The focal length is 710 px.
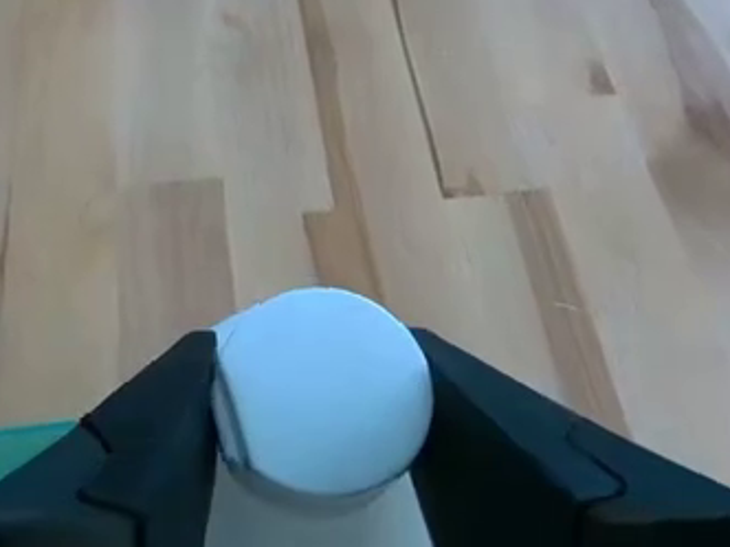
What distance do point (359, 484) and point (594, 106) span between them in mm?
276

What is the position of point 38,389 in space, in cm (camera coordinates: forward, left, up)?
(24.3, 11.6, -4.2)

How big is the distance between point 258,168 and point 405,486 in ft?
0.67

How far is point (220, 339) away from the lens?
0.341ft

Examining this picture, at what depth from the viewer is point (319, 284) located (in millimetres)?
274

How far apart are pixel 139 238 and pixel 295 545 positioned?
195 mm

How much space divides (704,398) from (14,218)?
0.27 m

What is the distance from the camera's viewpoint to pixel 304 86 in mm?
312

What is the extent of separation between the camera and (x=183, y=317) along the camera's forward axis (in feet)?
0.86

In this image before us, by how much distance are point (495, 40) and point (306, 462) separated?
287 millimetres

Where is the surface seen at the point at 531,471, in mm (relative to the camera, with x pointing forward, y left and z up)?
(70, -15, -18)

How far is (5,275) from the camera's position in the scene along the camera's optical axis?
25.9 centimetres

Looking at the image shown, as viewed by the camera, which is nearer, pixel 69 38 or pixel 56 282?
pixel 56 282

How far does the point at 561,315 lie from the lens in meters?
0.28

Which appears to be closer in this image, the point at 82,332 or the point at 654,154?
the point at 82,332

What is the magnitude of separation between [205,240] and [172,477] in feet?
0.70

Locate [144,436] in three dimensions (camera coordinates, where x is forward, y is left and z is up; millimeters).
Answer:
(69, 22, -16)

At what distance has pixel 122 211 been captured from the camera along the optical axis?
0.28m

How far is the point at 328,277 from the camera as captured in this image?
0.28m

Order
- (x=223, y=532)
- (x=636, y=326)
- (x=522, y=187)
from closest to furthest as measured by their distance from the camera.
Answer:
(x=223, y=532) < (x=636, y=326) < (x=522, y=187)

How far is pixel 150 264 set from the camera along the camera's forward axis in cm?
26.9

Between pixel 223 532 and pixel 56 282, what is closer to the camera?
pixel 223 532

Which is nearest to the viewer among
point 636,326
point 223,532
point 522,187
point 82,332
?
point 223,532
